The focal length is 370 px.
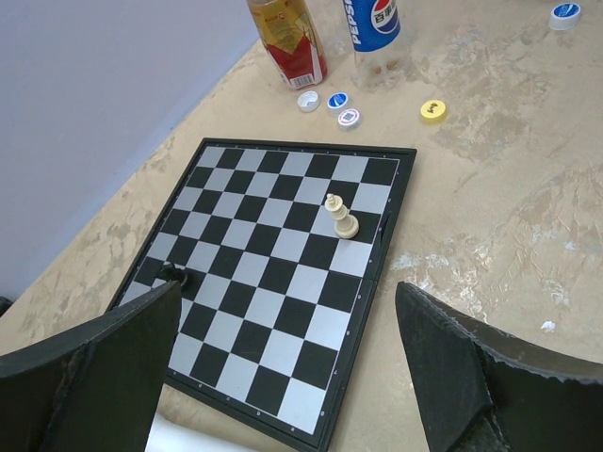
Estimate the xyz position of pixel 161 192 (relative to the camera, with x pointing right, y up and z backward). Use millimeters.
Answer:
(-221, 55, -554)

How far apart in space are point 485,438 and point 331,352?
0.864ft

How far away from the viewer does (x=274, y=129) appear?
0.533m

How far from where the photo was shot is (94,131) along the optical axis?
56.9cm

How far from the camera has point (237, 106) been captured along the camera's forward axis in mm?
591

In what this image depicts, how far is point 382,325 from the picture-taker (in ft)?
1.133

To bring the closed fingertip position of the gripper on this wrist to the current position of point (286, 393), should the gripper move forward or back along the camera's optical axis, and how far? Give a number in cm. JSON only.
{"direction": "forward", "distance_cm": 17.8}

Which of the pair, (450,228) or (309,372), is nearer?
(309,372)

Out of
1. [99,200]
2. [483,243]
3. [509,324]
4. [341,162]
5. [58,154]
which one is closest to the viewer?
[509,324]

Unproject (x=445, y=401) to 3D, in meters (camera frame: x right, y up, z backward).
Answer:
(0.036, -0.046, -0.096)

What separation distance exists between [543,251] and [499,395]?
31.1cm

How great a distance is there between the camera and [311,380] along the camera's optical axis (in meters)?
0.324

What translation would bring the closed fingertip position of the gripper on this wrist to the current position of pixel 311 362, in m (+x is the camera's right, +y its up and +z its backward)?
(0.012, -0.096, -0.183)

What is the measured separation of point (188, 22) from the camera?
602 mm

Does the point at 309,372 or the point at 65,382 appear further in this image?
the point at 309,372

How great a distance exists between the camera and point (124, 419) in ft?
0.330

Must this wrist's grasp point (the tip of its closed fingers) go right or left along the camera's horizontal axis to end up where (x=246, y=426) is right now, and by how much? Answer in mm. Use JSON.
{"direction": "left", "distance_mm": 48}

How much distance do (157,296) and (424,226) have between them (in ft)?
1.011

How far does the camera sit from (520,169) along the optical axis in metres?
0.371

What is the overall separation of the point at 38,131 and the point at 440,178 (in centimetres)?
54.7

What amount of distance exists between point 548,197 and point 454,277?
0.394 ft

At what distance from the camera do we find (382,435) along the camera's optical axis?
30.2cm

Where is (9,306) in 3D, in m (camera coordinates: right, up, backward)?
(-0.467, -0.122, -0.570)

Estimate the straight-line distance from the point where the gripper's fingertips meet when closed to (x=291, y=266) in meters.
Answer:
0.239

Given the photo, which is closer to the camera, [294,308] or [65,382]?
[65,382]

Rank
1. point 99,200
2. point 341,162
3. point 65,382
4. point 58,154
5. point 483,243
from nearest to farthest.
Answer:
point 65,382 < point 483,243 < point 341,162 < point 58,154 < point 99,200

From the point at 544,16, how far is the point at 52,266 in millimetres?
775
